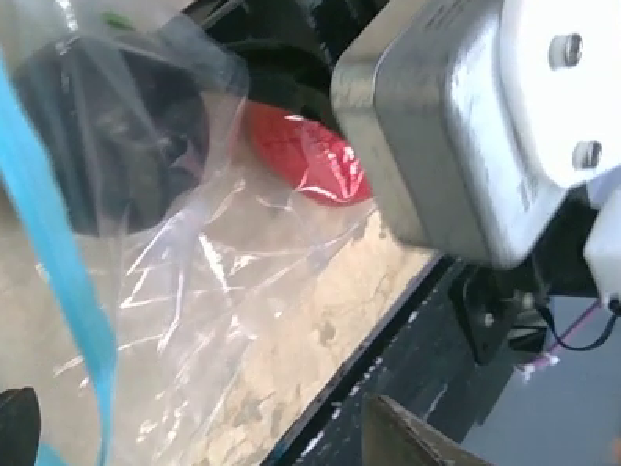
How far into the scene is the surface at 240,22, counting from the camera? about 8.0 inches
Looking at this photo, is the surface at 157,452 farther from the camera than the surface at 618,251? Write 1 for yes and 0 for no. 1
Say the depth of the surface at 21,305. about 8.8 inches
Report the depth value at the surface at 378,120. about 4.4 inches
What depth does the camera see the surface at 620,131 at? about 4.9 inches
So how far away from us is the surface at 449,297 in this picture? about 18.2 inches
